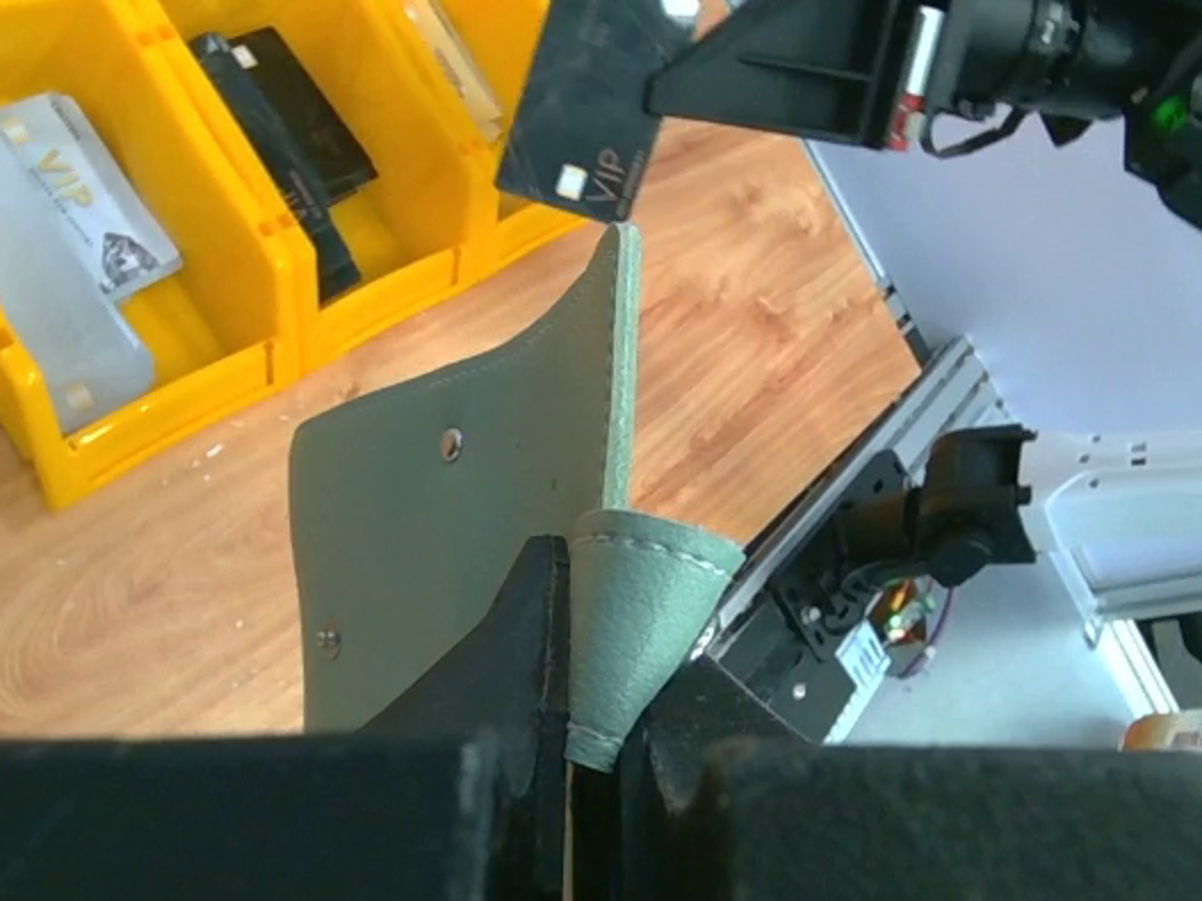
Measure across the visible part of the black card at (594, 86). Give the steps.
Actual size ≈ 4.1 cm
Endpoints: (532, 66), (644, 103)
Size in the image = √((644 - 532)² + (103 - 66)²) = 118 px
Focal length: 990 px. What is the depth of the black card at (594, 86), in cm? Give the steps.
Depth = focal length · actual size / size in the image = 990 · 4.1 / 118 = 34.4 cm
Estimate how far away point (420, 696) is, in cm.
9.0
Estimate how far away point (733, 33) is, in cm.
33.8
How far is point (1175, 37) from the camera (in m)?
0.365
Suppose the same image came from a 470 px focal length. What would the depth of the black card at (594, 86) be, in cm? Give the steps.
Depth = focal length · actual size / size in the image = 470 · 4.1 / 118 = 16.3 cm
